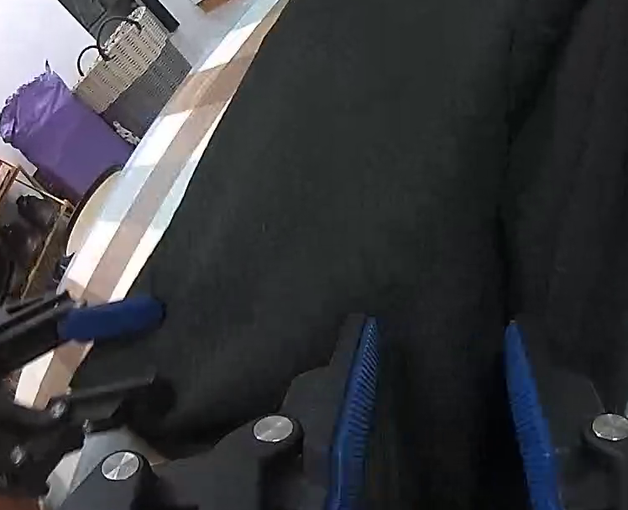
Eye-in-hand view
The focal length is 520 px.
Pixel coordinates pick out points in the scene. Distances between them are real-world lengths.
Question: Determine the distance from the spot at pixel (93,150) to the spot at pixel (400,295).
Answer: 168.9 centimetres

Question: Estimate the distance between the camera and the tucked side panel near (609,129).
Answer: 13.9 centimetres

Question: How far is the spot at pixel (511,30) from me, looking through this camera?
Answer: 16.9 centimetres

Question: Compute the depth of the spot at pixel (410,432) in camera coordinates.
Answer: 12.5 centimetres

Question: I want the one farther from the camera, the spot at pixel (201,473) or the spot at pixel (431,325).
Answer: the spot at pixel (431,325)

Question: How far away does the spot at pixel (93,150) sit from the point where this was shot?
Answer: 160.2 centimetres

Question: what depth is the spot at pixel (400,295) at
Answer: 14.2 centimetres

